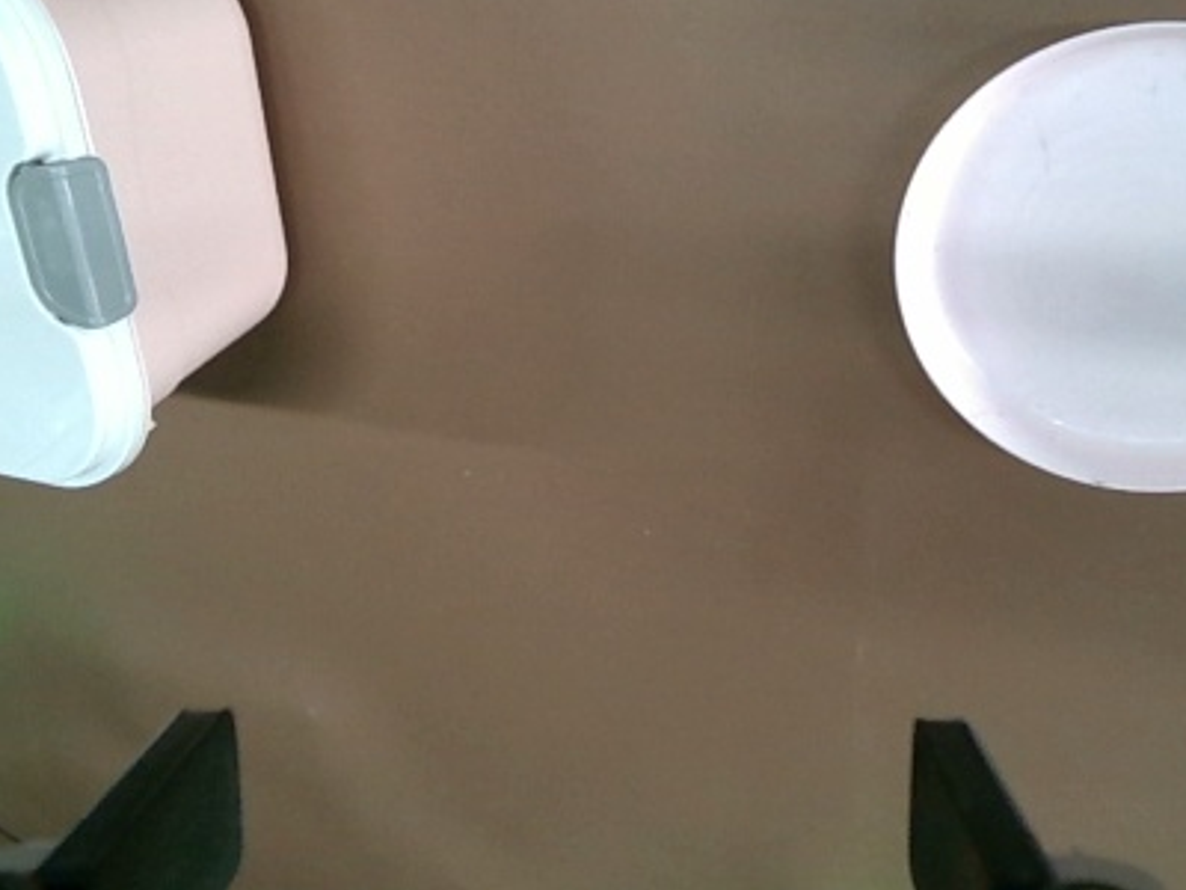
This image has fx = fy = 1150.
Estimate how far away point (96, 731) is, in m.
0.843
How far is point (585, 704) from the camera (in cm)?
64.6
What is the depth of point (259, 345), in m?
0.627
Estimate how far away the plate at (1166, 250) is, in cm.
44.8
